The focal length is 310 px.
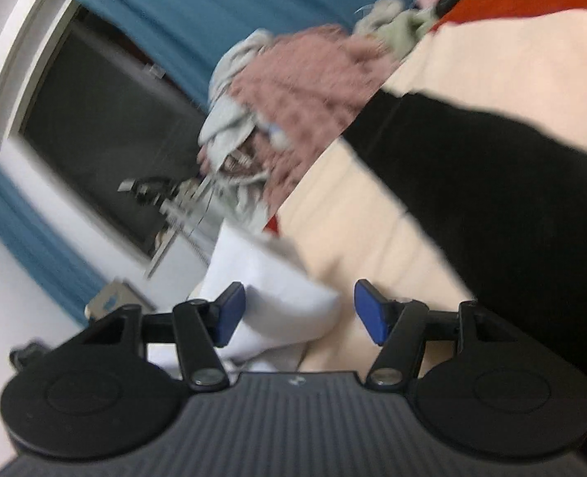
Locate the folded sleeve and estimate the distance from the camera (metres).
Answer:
(269,290), 0.155 metres

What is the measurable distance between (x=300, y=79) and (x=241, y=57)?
31.5 centimetres

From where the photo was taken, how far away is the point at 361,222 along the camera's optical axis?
23.1 cm

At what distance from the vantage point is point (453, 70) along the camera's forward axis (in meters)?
0.220

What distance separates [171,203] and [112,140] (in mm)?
786

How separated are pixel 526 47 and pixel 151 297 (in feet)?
6.757

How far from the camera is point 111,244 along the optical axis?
5.588ft

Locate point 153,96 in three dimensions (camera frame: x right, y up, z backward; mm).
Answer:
(-799, 789, -1468)

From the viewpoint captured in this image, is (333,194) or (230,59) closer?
(333,194)

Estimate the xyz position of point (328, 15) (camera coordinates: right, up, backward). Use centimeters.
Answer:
(16.1, 104.6, -115.5)

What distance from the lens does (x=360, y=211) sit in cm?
24.3

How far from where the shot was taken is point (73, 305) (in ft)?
5.553

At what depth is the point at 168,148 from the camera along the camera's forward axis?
1.582 meters

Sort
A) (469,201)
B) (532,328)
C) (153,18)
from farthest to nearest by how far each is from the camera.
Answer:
(153,18) → (469,201) → (532,328)

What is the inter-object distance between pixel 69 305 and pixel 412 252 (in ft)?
7.536

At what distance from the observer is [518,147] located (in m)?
0.129

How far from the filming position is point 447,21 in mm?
284

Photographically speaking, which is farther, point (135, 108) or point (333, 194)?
point (135, 108)
